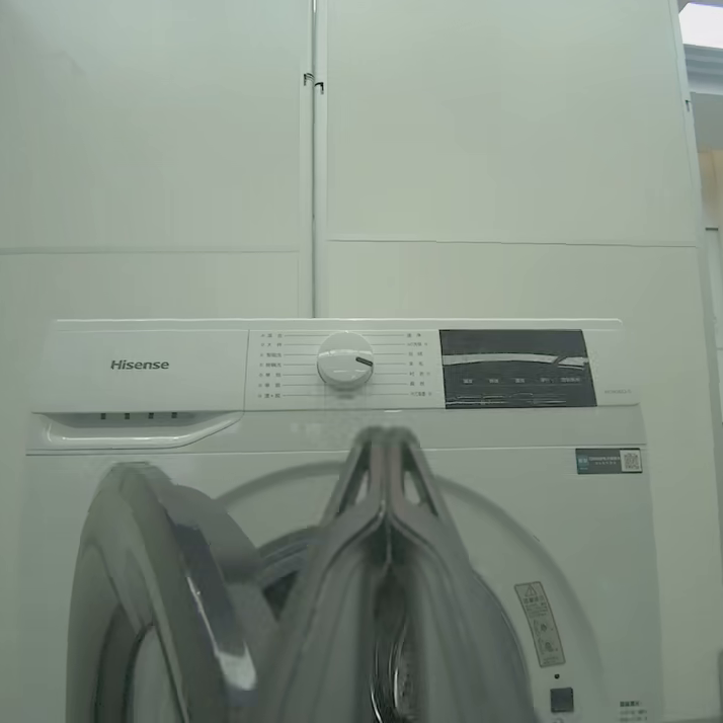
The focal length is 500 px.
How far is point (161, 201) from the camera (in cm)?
105.9
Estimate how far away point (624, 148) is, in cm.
111.3
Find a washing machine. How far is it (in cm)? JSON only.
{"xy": [207, 420], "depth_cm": 50.0}
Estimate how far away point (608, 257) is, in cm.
111.8
